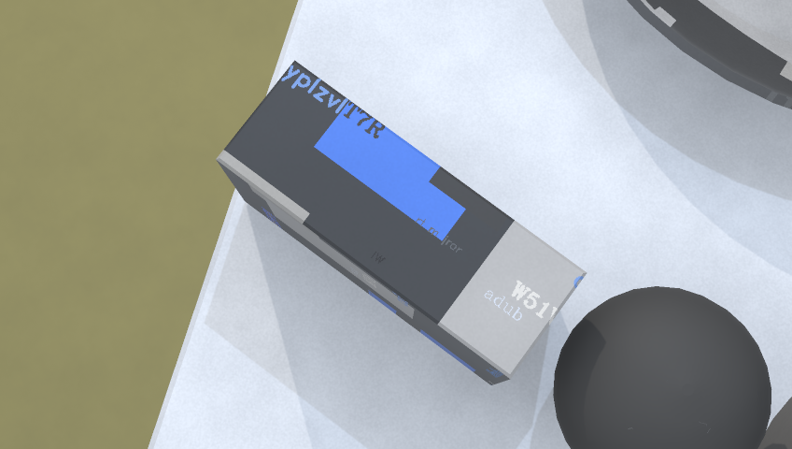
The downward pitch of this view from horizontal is 80°.
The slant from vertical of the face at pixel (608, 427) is 42°.
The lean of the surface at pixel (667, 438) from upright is 67°.
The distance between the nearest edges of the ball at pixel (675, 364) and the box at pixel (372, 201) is 8 millimetres.
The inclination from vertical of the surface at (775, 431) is 0°.
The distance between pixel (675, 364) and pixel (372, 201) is 85 millimetres.
